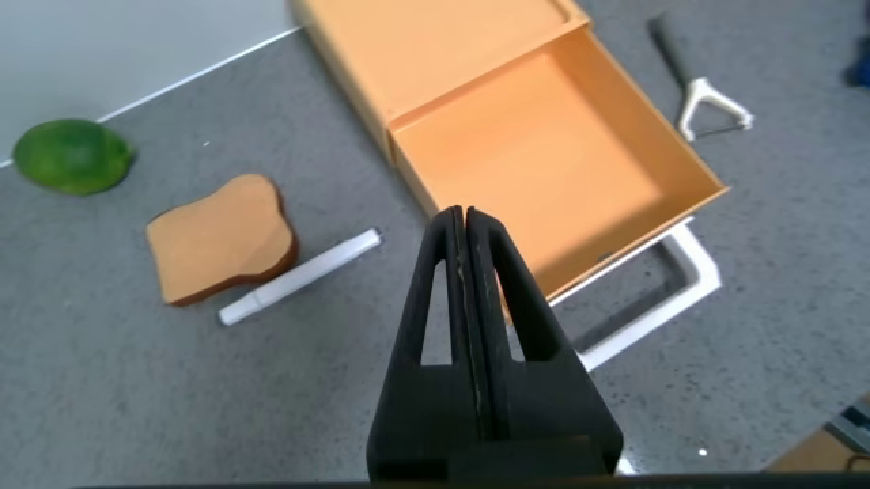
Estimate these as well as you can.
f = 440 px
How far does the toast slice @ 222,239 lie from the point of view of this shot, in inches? I'd estimate 14.3 in.
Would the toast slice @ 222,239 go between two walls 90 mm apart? No.
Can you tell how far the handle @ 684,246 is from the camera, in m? Depth: 0.337 m.
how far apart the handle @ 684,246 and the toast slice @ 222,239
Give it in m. Roughly 0.370 m in a straight line.
